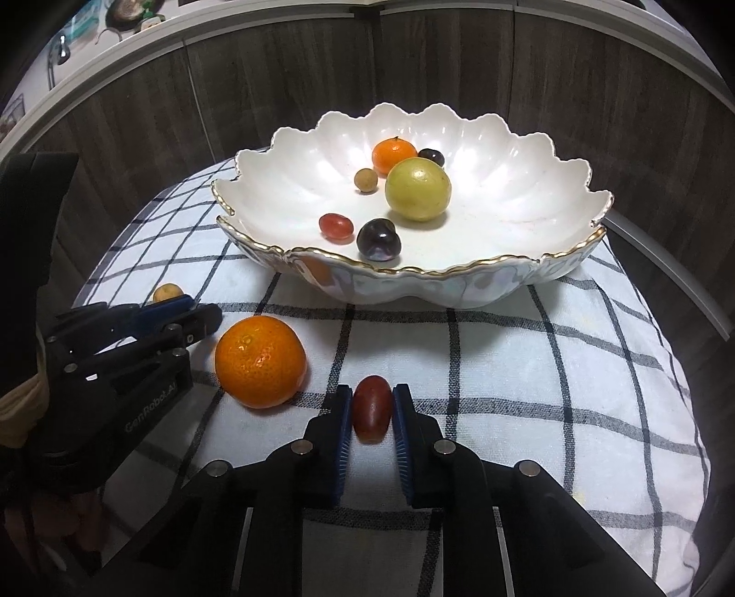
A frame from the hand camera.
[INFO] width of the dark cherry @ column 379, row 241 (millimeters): 26
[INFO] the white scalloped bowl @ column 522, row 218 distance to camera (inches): 7.8
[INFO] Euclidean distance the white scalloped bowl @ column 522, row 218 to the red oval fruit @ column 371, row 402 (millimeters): 187
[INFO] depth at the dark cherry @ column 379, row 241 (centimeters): 16.3
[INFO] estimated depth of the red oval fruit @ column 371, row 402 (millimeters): 115
